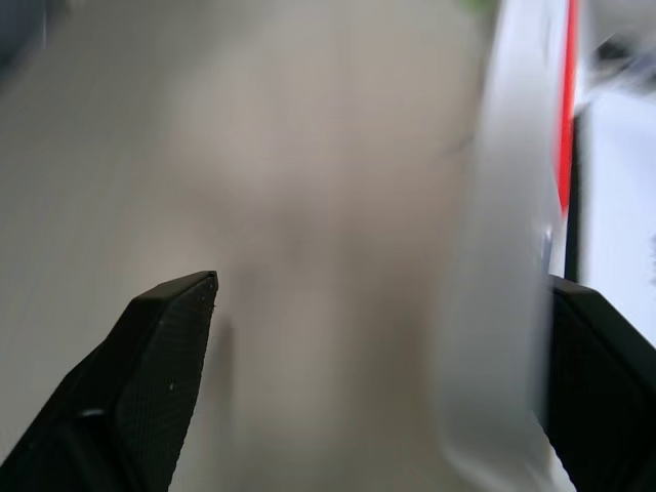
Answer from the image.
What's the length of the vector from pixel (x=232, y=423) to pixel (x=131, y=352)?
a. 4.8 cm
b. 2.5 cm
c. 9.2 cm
a. 4.8 cm
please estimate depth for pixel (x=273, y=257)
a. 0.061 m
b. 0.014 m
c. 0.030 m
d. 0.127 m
d. 0.127 m
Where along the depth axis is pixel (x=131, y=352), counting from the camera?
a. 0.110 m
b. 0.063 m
b. 0.063 m
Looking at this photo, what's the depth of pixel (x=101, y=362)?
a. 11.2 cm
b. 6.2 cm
b. 6.2 cm
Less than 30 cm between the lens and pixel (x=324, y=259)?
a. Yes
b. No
a. Yes
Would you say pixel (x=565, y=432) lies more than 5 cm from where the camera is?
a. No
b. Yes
b. Yes
